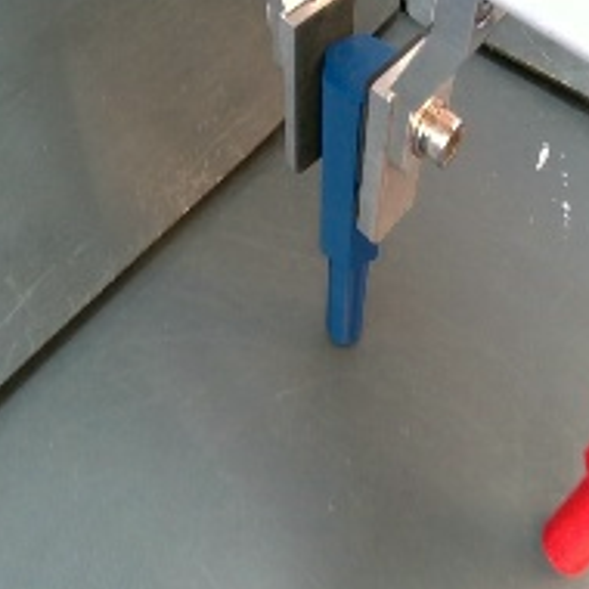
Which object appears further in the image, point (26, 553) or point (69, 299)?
point (69, 299)

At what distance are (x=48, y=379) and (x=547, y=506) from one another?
7.91 inches

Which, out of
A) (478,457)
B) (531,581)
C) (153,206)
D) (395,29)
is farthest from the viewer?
(395,29)

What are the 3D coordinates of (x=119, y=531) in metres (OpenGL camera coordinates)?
(-0.063, -0.064, -0.179)

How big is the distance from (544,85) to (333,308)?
0.598 feet

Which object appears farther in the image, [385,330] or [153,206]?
[153,206]

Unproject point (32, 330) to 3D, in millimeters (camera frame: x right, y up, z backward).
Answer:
(-108, -11, -205)

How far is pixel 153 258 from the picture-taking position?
0.776 feet

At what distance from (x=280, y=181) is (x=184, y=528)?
0.14 metres

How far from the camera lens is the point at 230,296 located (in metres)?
0.22

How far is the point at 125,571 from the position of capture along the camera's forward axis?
173 mm

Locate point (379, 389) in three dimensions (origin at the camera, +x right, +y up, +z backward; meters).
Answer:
(0.035, -0.029, -0.197)

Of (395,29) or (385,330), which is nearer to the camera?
(385,330)

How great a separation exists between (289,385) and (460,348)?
0.238 ft

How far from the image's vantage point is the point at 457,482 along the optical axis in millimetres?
178

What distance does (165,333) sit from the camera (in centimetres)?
21.7

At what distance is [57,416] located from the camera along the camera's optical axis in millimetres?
202

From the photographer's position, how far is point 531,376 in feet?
0.64

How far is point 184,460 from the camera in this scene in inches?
7.46

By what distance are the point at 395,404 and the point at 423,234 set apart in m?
0.07

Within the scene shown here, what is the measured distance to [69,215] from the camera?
0.694 ft

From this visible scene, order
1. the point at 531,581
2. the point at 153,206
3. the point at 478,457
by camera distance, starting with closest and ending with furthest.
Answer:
1. the point at 531,581
2. the point at 478,457
3. the point at 153,206

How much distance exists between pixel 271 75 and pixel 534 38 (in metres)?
0.16
